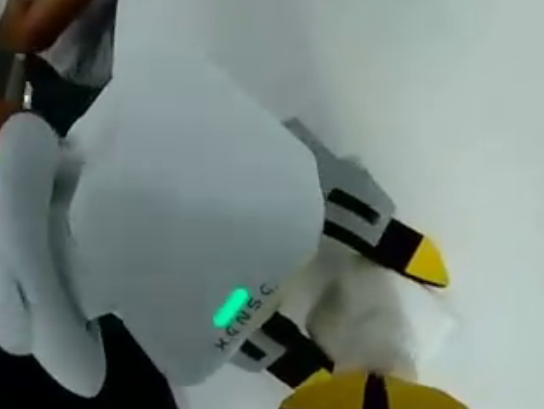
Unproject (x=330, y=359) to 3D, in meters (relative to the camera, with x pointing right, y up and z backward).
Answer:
(0.027, -0.079, -0.173)

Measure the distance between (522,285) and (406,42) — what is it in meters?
0.24

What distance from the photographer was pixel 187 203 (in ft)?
0.22

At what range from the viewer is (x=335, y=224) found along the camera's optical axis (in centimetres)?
15.2

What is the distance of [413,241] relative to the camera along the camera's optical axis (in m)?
0.17

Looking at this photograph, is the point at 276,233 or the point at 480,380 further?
the point at 480,380

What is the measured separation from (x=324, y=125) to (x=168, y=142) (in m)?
0.27

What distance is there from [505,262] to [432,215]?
7.5 centimetres

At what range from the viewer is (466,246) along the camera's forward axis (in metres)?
0.27

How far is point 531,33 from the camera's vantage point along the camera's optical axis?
251 millimetres

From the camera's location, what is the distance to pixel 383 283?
0.594ft

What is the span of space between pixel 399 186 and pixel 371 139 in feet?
0.15

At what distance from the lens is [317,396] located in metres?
0.09

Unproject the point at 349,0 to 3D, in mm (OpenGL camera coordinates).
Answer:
(66, 202, -316)

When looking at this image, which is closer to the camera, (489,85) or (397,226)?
(397,226)

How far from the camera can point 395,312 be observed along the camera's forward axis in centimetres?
17.0

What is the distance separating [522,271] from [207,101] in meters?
0.29

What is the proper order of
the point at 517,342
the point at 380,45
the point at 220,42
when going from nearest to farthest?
the point at 517,342 → the point at 380,45 → the point at 220,42

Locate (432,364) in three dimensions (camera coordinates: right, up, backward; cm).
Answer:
(13.1, -14.0, -27.2)

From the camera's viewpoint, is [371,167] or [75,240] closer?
[75,240]

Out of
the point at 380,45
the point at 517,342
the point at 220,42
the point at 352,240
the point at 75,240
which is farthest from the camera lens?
the point at 220,42

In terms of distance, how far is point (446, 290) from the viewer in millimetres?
272

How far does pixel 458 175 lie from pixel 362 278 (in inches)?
5.86
